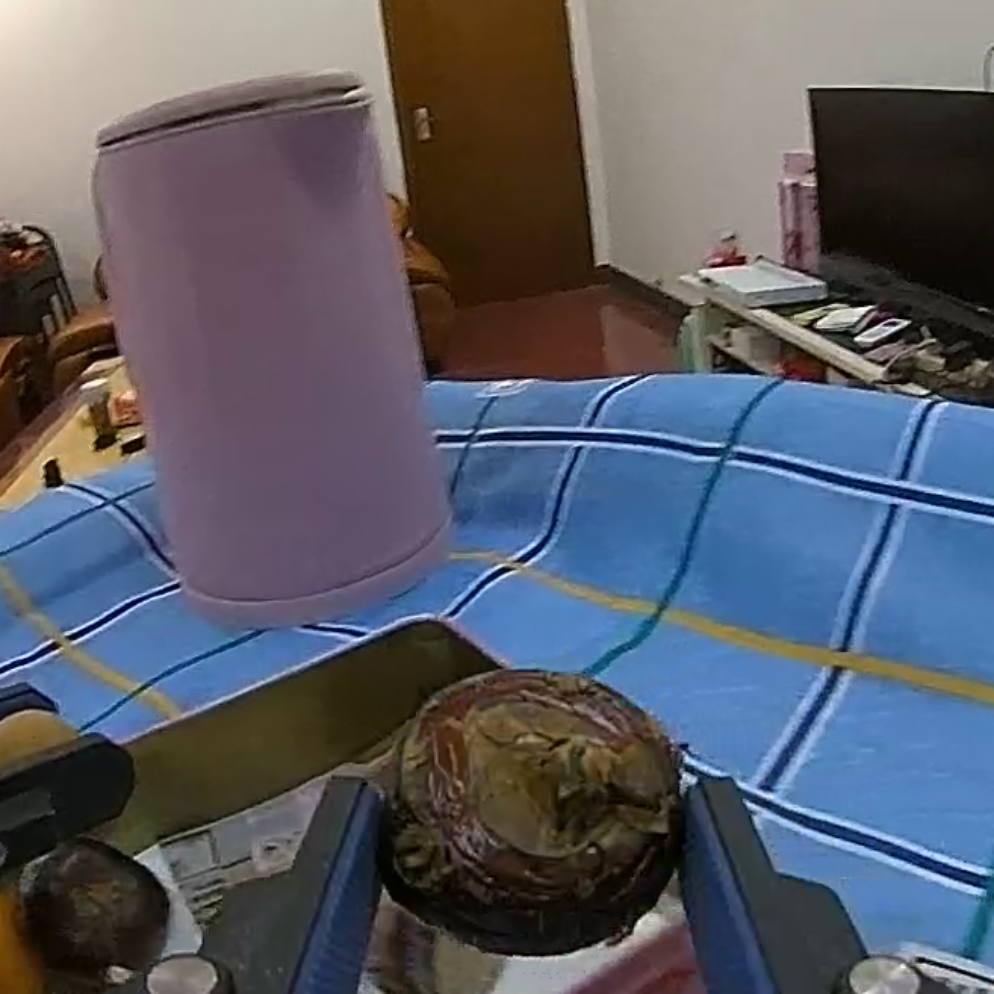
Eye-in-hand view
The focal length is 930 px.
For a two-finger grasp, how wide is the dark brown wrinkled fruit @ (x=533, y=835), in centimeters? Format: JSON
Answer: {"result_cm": 3.5}
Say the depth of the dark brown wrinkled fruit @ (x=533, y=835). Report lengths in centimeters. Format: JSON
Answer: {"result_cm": 10.7}
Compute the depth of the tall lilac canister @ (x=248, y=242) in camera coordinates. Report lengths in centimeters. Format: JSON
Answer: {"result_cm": 33.1}
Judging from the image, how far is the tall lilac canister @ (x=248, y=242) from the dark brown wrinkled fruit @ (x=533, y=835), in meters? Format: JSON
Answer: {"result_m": 0.292}
